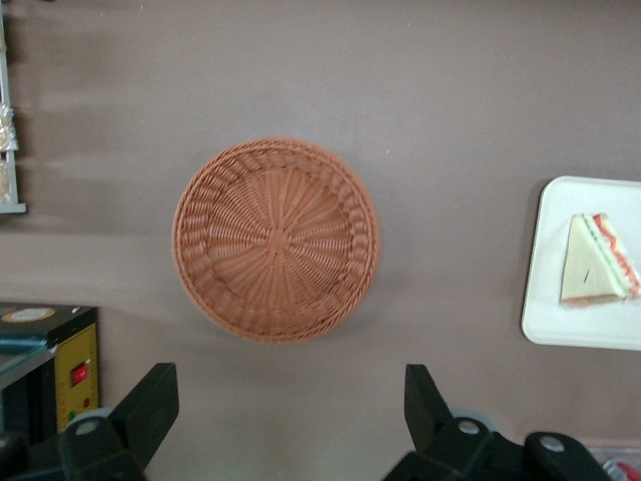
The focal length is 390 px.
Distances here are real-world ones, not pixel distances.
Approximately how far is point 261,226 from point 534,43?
48.3cm

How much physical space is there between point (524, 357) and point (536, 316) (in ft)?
0.24

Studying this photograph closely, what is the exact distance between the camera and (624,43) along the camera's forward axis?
568 mm

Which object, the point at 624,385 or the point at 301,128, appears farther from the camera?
the point at 624,385

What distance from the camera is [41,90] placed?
564 mm

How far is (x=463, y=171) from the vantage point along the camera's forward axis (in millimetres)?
590

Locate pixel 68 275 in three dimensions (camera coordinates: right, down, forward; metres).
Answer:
(-0.397, 0.046, 0.602)

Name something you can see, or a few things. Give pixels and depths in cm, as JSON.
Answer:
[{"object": "basket", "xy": [277, 238], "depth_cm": 58.8}, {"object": "tray", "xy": [560, 321], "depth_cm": 62.0}]

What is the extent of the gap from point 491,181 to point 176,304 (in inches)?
20.64

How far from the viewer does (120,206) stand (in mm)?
589

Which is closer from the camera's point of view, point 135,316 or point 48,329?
point 48,329

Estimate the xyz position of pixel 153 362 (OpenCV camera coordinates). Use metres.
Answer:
(-0.274, 0.188, 0.624)

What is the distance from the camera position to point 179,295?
609mm

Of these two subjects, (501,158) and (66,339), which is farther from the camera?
(501,158)

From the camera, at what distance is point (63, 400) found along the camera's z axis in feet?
1.72

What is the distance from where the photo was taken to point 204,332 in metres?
0.62

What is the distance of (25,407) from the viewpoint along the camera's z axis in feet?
1.59

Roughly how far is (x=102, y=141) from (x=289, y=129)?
280 millimetres
